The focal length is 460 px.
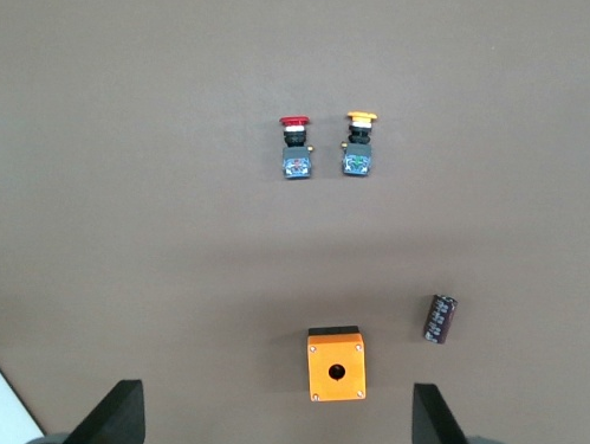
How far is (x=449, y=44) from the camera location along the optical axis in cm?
59.2

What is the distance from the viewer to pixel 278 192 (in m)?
0.624

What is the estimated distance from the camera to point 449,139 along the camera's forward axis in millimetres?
607

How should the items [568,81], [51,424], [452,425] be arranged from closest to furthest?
[452,425], [568,81], [51,424]

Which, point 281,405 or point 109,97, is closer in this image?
point 109,97

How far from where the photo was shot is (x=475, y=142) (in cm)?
60.6

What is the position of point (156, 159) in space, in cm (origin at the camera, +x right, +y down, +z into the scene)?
(-18.6, -8.4, 62.3)

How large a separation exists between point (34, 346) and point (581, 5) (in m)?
0.878

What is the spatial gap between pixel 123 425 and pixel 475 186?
57.3cm

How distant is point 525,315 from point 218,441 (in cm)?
48.0

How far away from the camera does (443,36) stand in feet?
1.938

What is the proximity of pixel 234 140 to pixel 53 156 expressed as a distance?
246mm

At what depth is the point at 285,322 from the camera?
0.645m

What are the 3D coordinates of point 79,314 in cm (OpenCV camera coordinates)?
(-30.4, 13.1, 65.3)

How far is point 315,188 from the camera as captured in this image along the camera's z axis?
62.2cm

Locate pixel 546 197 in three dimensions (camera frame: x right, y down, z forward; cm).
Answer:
(34.5, -3.4, 61.1)

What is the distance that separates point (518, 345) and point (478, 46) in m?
0.416

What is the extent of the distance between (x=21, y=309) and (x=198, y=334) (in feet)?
0.824

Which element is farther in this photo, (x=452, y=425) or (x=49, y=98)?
(x=49, y=98)

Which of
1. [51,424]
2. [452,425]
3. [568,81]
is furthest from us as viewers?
[51,424]

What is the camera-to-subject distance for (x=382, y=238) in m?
0.626

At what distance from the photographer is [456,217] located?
24.37 inches
